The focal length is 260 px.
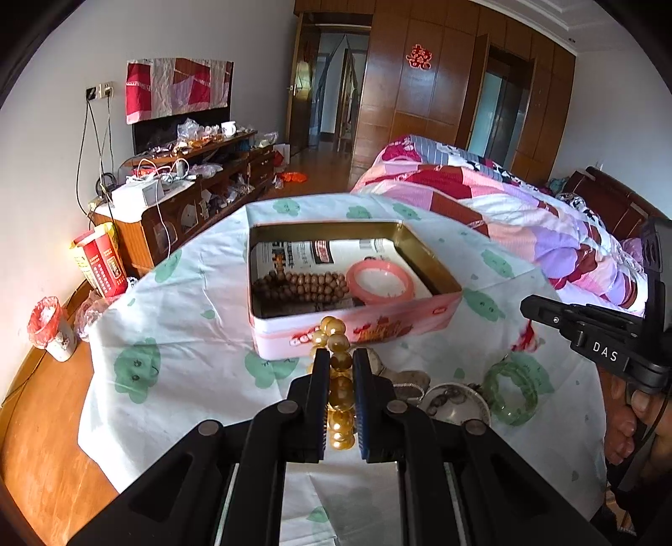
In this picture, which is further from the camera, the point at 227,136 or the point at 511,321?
the point at 227,136

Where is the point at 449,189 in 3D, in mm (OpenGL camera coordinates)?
(386, 351, -798)

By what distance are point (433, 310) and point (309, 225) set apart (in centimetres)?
17.0

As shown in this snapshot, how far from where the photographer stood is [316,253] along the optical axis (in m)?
0.315

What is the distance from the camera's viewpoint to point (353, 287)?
0.886 feet

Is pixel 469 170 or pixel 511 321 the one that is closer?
pixel 511 321

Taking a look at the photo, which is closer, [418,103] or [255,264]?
[255,264]

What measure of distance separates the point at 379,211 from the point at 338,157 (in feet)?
11.182

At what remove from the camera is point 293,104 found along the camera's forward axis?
8.404 feet

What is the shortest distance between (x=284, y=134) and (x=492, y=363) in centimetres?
329.1

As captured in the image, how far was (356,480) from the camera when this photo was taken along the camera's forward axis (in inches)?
5.27

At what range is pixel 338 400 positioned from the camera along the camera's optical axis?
10.4cm

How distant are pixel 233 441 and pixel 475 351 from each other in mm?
238

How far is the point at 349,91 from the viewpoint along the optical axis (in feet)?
11.064

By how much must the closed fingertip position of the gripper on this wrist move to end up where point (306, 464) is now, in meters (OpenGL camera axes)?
(-0.021, -0.078, -0.008)

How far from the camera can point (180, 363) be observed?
0.558ft

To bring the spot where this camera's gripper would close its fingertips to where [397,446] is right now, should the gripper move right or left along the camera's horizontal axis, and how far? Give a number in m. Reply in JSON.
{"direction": "right", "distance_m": 0.017}

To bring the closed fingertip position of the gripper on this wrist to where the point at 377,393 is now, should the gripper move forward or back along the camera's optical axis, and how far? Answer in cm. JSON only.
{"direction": "back", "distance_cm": 4.8}

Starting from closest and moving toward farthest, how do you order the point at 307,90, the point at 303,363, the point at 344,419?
the point at 344,419, the point at 303,363, the point at 307,90

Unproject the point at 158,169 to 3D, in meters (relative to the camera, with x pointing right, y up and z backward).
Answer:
(-0.897, 0.597, -0.956)

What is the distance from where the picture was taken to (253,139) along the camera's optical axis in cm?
157.3

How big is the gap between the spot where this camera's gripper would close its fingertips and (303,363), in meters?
0.083

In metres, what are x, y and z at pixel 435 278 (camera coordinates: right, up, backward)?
(0.108, 0.013, -0.274)

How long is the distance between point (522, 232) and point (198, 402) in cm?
79.9

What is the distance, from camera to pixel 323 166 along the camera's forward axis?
287.4 cm

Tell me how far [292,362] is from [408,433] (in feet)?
0.506

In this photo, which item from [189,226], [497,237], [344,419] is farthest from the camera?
[189,226]
